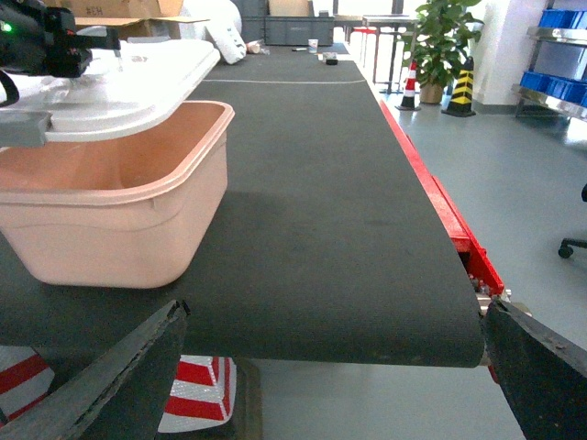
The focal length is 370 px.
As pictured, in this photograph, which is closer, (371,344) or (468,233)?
(371,344)

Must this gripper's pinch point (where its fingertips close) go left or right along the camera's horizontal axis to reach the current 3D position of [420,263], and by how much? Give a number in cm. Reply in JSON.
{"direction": "right", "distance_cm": 14.8}

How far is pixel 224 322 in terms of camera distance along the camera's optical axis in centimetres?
41.6

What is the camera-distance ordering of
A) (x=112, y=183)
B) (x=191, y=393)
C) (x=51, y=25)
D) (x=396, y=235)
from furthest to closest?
(x=191, y=393) > (x=112, y=183) > (x=396, y=235) > (x=51, y=25)

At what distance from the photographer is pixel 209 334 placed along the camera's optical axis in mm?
414

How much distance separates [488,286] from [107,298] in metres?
0.46

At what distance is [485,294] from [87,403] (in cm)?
47.5

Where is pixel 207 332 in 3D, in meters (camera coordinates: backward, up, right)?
(-0.414, -0.118, -0.104)

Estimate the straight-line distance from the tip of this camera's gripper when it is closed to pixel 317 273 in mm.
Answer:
365

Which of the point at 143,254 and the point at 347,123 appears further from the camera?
the point at 347,123

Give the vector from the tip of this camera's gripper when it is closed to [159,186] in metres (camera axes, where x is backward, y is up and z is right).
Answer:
(-0.236, 0.061, -0.138)

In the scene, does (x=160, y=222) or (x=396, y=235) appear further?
(x=396, y=235)

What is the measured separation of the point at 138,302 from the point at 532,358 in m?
0.42

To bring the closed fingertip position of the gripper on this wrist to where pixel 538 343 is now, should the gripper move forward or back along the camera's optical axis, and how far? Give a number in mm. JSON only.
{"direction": "back", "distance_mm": 24}

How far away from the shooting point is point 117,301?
1.403 feet

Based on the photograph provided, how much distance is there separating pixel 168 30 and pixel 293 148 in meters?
0.82

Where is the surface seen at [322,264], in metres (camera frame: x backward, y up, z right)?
(-0.481, -0.048, 0.029)

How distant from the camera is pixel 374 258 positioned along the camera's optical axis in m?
0.49

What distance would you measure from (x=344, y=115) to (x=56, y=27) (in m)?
0.86

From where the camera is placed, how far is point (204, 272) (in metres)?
0.46

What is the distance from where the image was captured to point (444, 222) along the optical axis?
1.889ft

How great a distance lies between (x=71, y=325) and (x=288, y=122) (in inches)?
30.71

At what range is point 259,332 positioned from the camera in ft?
1.36

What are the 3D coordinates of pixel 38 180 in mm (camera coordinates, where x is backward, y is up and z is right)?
(-463, 61, -330)

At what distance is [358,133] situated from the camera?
95.9 cm

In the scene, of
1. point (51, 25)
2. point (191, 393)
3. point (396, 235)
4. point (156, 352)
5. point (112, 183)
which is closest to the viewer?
point (156, 352)

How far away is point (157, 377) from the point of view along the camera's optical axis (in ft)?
0.28
